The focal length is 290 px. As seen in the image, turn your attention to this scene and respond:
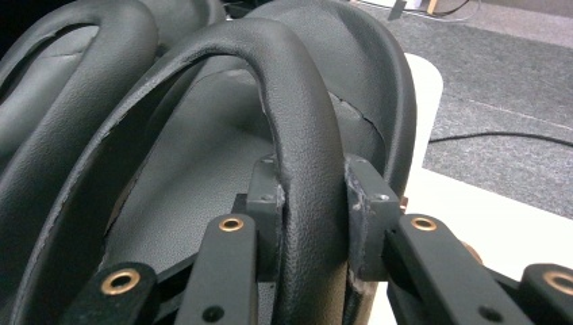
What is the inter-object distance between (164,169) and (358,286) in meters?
0.125

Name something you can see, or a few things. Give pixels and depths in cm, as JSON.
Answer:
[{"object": "black sandal", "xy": [297, 156], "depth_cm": 8.8}]

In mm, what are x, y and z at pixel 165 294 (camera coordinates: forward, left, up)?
(66, 27, -30)

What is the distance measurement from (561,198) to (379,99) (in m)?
1.090

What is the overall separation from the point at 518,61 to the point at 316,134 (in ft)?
4.661

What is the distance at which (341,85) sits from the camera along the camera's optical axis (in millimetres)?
166

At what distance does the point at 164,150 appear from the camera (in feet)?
0.557

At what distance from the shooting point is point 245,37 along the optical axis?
0.118 m

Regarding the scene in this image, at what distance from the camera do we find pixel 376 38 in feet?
0.542

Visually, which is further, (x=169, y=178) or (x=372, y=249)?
(x=169, y=178)

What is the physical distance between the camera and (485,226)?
282mm

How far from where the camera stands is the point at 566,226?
0.271m

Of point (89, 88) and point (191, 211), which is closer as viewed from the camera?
point (89, 88)

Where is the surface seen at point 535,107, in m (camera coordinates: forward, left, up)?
(1.035, -0.887, 0.193)

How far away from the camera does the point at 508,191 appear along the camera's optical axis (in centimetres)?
91.5

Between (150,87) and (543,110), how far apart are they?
1.323 meters

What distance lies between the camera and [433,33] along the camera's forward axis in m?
1.246

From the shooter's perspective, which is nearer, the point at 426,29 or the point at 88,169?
the point at 88,169
